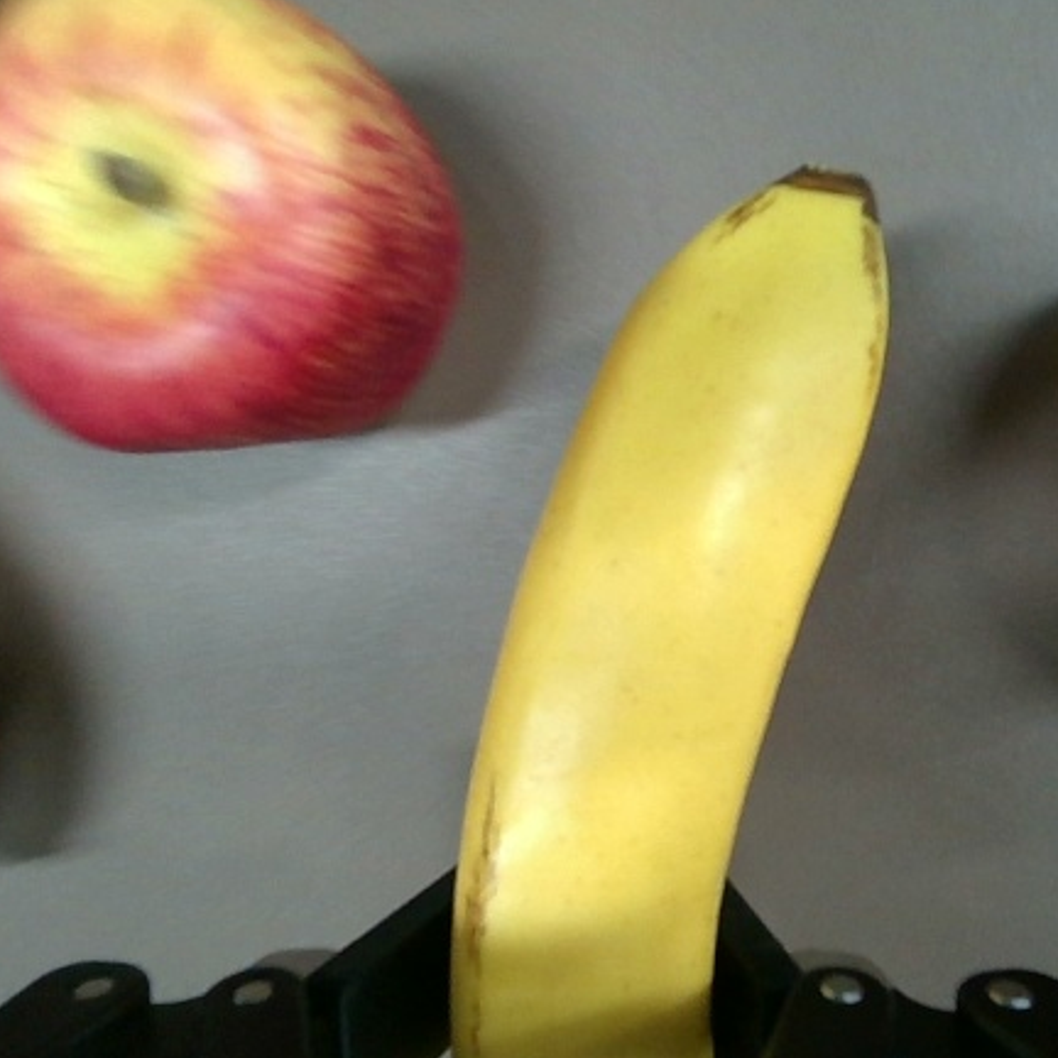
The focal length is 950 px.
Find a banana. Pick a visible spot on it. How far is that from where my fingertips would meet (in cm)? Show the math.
Where the fingertips would meet: at (585, 935), depth: about 16.4 cm
Banana: at (711, 461), depth: about 10.7 cm
Forward = object depth - fingertip depth = 10.7 - 16.4 = -5.7 cm
Right of the fingertips: about 1.8 cm
Down from the fingertips: about -7.5 cm
Distance = sqrt(forward^2 + right^2 + down^2) = sqrt((-5.7)^2 + 1.8^2 + (-7.5)^2) = 9.6 cm
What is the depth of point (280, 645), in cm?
20.4
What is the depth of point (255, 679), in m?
0.21
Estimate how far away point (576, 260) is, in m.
0.18
